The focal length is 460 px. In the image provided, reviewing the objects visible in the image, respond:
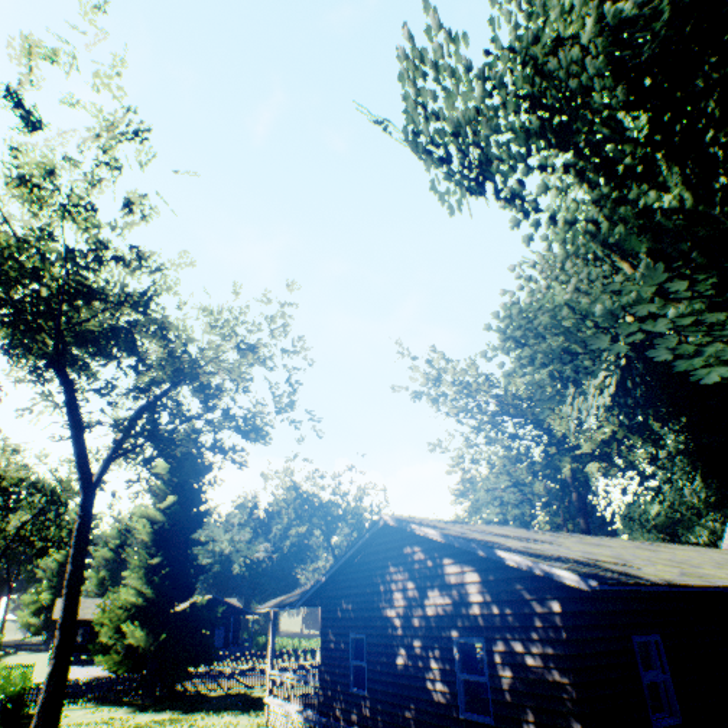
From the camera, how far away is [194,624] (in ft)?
79.4

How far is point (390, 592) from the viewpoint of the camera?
42.0 ft

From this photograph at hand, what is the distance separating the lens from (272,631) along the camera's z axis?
19.1 m

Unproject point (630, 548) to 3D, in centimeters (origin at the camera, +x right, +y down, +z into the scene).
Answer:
(876, 613, 1469)

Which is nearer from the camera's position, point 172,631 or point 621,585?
point 621,585

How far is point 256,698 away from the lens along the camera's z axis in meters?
24.2

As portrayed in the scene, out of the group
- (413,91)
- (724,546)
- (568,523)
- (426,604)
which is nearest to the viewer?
(413,91)

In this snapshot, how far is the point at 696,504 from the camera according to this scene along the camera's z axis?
6788 cm

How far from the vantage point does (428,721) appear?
1032 centimetres

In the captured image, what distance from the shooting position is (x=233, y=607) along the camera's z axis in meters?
52.8

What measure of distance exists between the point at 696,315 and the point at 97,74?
17.7 meters

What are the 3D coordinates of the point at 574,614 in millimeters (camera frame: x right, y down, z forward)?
(4031, 4848, 8461)

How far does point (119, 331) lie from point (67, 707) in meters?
22.0

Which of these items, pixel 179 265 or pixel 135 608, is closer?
pixel 179 265

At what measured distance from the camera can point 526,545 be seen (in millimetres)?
10835

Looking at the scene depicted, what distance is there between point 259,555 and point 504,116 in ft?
224

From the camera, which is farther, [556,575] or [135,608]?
[135,608]

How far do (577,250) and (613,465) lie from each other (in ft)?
66.2

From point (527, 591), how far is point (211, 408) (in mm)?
16167

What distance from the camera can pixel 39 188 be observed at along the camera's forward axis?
48.8ft

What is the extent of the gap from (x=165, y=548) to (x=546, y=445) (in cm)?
2562

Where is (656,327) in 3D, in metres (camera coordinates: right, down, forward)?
(7.21, -0.83, 11.50)

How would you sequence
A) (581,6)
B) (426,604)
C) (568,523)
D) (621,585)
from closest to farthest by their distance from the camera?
(581,6), (621,585), (426,604), (568,523)
